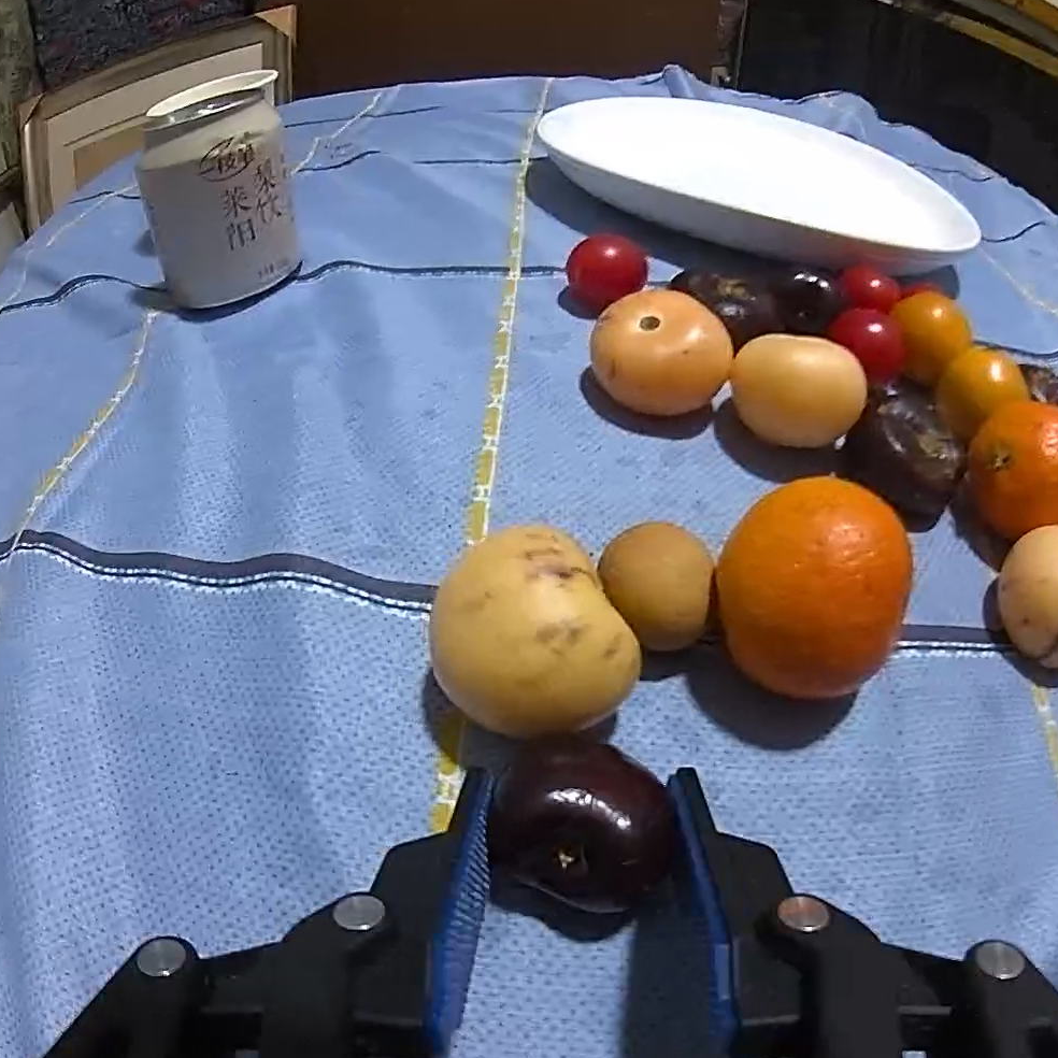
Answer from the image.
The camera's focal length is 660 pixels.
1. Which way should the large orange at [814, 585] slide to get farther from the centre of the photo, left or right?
right
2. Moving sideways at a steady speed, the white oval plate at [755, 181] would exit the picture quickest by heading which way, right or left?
right
